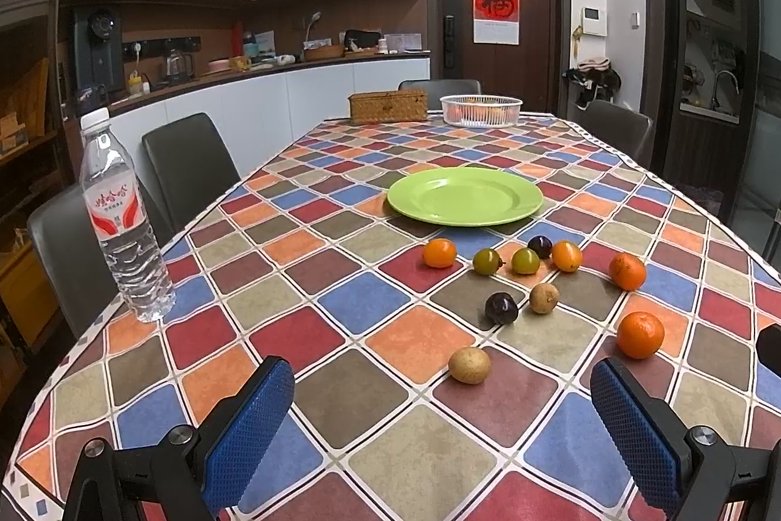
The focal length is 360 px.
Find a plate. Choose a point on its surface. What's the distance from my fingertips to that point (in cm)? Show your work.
Where the fingertips would meet: at (441, 350), depth ~ 13.1 cm
Plate: at (464, 196), depth ~ 52.6 cm
Ahead = object depth - fingertip depth = 52.6 - 13.1 = 39.5 cm
Right of the fingertips ~ 3.3 cm
Down from the fingertips ~ -12.2 cm
Total distance = sqrt(ahead**2 + right**2 + down**2) = sqrt(39.5**2 + 3.3**2 + (-12.2)**2) = 41.5 cm
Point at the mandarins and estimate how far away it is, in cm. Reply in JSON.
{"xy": [639, 335], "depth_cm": 24.1}
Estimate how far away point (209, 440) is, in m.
0.061
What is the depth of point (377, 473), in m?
0.183
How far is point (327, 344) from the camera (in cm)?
27.7
